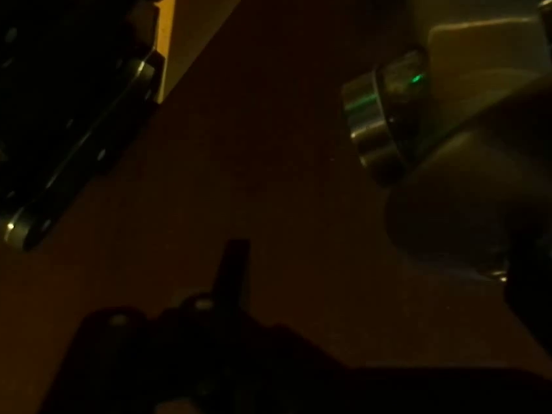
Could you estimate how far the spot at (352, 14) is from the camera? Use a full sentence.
From where the picture was taken, the spot at (352, 14) is about 37.8cm away.
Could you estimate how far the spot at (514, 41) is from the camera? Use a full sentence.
From where the picture was taken, the spot at (514, 41) is about 14.7cm away.
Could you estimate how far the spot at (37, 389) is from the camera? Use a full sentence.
From where the picture was taken, the spot at (37, 389) is about 24.5cm away.
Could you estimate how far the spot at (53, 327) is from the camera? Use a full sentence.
From where the picture was taken, the spot at (53, 327) is about 25.7cm away.
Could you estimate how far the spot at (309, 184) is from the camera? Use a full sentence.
From where the picture was taken, the spot at (309, 184) is about 32.5cm away.
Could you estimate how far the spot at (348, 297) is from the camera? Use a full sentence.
From where the picture was taken, the spot at (348, 297) is about 30.2cm away.
